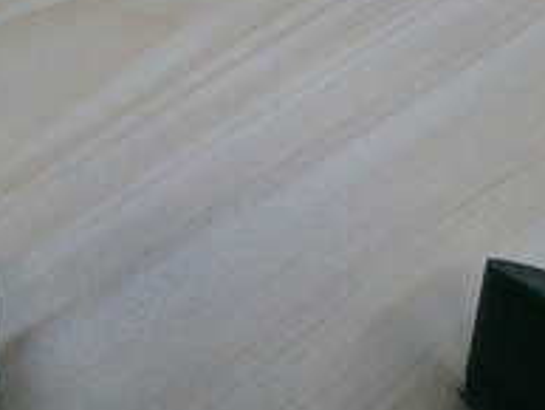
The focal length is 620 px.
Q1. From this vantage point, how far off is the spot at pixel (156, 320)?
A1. The spot at pixel (156, 320) sits 108 mm from the camera.

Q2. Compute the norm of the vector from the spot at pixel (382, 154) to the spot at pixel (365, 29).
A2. The spot at pixel (382, 154) and the spot at pixel (365, 29) sit about 36 mm from each other.

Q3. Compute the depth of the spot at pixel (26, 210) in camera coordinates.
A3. The camera depth at the spot at pixel (26, 210) is 116 mm.

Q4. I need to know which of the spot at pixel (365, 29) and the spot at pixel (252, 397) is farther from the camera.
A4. Between the spot at pixel (365, 29) and the spot at pixel (252, 397), the object deeper in the scene is the spot at pixel (365, 29).

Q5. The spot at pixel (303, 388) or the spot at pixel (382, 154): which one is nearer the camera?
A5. Comparing how far the spot at pixel (303, 388) and the spot at pixel (382, 154) are from the camera, the nearer is the spot at pixel (303, 388).

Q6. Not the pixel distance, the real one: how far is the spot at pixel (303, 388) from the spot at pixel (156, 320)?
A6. The spot at pixel (156, 320) lies at a distance from the spot at pixel (303, 388) of about 28 mm.

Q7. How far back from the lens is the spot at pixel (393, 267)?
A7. The spot at pixel (393, 267) is at a depth of 120 mm.

